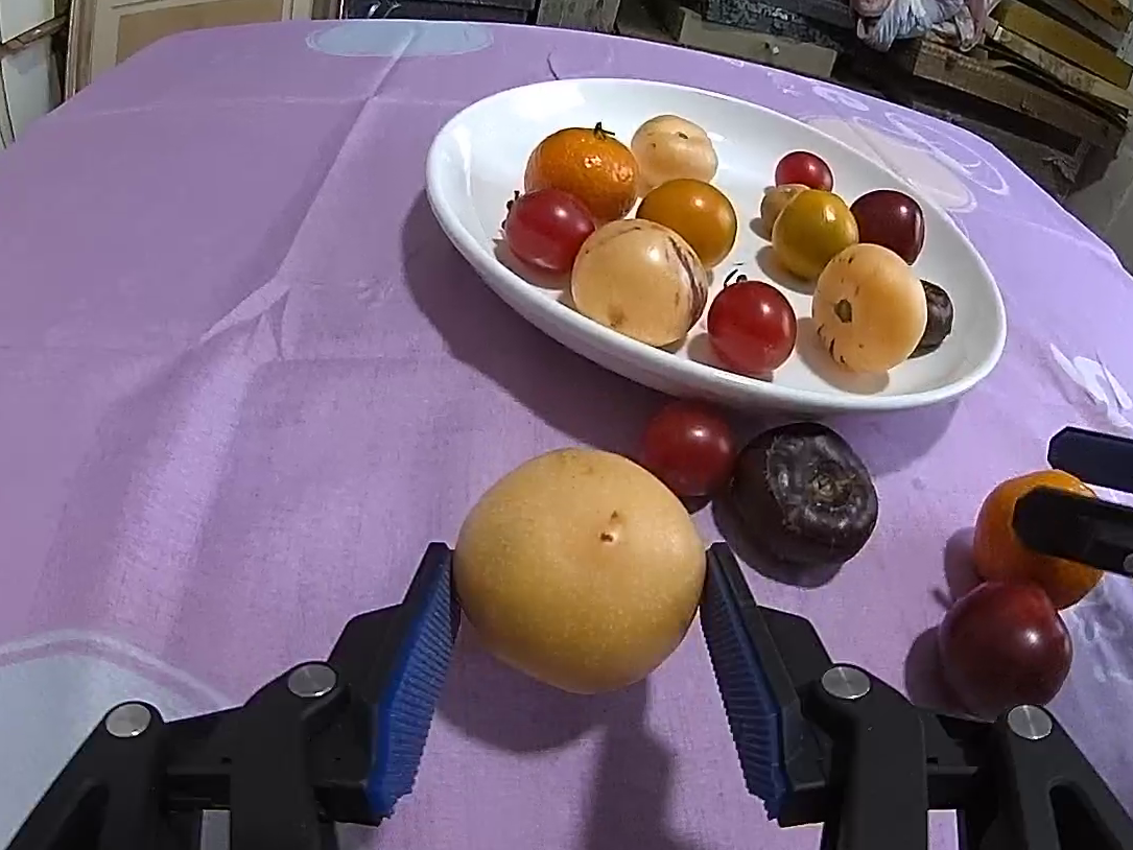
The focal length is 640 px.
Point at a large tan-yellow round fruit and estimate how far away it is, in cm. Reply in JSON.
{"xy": [581, 563], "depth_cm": 10.4}
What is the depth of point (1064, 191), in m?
1.276
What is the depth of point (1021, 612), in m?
0.130
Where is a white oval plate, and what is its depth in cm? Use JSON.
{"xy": [476, 158], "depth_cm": 26.4}
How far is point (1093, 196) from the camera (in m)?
1.316
